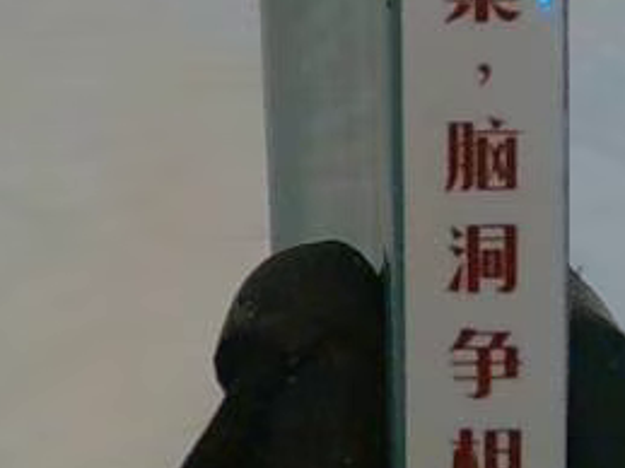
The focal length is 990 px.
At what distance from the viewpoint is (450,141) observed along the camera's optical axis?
62mm

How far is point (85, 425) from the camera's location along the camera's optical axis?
1.019ft

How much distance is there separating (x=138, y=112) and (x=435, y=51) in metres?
0.37

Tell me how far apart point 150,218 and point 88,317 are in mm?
50

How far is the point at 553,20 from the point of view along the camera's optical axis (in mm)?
62

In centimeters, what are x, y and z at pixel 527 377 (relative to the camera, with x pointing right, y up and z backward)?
(1.3, -0.9, -6.1)

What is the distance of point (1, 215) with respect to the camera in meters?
0.38

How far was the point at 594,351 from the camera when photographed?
0.243ft

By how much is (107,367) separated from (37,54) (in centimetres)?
20.0

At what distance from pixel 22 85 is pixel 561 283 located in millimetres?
419

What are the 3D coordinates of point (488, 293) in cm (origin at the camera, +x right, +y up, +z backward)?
(1.1, -0.4, -6.1)

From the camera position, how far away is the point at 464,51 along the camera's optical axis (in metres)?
0.06

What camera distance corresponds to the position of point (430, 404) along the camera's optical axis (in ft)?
0.20

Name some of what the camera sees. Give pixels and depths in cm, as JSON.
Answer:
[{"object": "thin book", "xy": [481, 131], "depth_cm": 6.2}]

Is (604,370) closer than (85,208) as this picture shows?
Yes

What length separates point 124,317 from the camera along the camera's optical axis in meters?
0.34
